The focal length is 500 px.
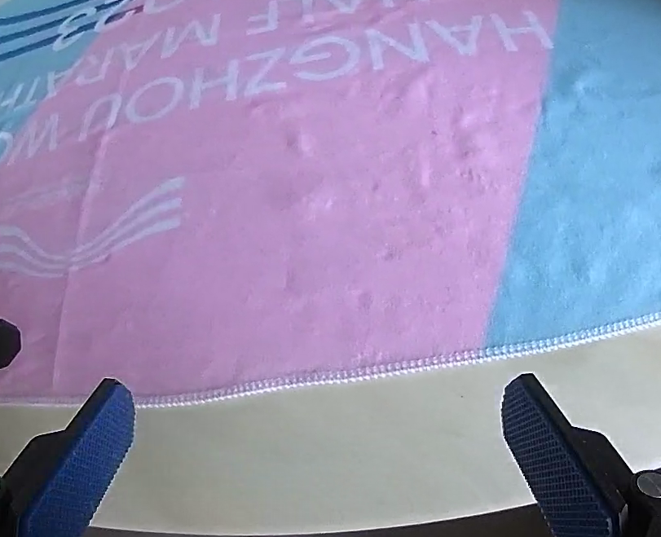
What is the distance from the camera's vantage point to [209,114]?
327 mm

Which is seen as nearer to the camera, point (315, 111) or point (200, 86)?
point (315, 111)

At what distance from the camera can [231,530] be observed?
20.9 cm

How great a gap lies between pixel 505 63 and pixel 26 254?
35.5cm

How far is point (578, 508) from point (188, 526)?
19.5 centimetres

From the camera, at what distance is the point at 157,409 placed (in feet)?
0.788

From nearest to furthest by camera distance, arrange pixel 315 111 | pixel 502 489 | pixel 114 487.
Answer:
1. pixel 502 489
2. pixel 114 487
3. pixel 315 111

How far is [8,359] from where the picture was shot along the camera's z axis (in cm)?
13.4

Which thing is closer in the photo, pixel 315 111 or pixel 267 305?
pixel 267 305

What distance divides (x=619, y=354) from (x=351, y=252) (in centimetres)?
14.7

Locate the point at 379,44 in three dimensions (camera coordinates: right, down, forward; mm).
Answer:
(35, -158, 329)

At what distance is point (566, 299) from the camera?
0.744 feet

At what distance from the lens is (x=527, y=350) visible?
0.220 m

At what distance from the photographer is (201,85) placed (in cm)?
34.3

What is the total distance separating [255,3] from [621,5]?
0.309 m

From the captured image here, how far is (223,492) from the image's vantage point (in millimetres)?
217

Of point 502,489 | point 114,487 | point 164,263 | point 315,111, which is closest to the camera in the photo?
point 502,489

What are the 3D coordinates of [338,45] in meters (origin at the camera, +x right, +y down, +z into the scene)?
(0.007, -0.161, 0.335)

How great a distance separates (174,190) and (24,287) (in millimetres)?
125

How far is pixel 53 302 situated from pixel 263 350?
0.484ft

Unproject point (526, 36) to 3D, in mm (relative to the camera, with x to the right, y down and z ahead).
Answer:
(141, -164, 310)

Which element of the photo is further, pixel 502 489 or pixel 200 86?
pixel 200 86

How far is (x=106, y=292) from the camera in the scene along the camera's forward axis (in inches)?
10.89
